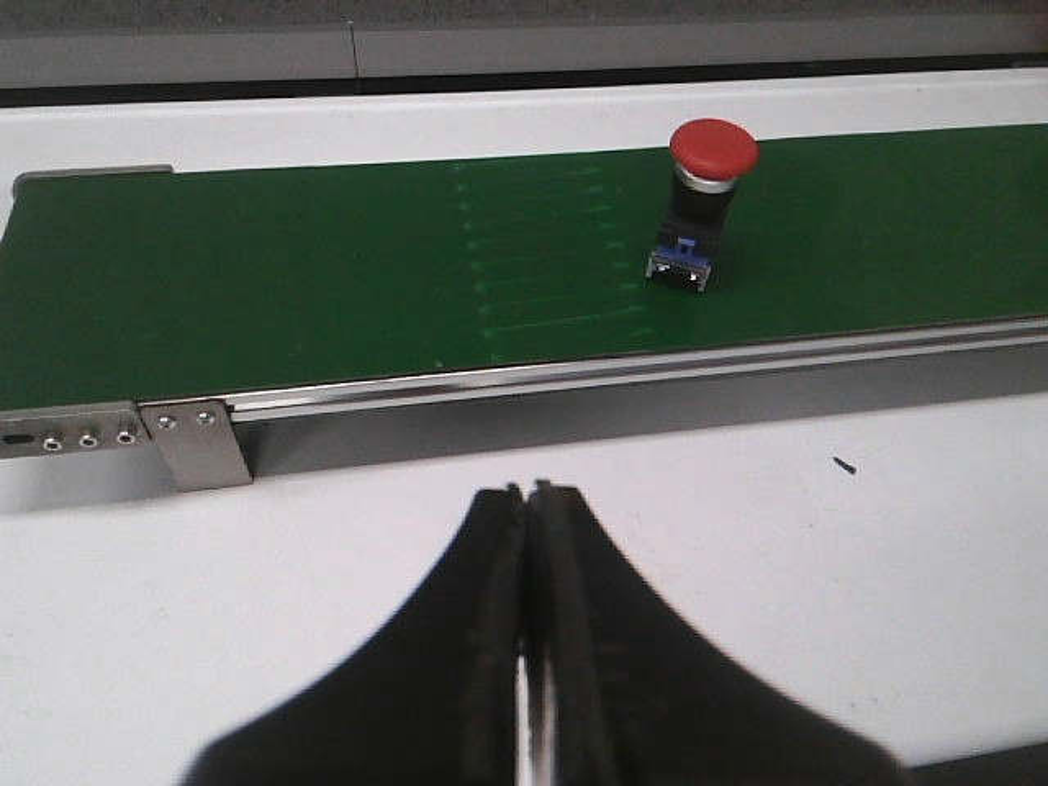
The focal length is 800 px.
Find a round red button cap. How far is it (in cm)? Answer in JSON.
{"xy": [711, 148], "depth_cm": 34.4}
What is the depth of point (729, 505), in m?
0.40
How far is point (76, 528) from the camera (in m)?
0.37
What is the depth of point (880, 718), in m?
0.34
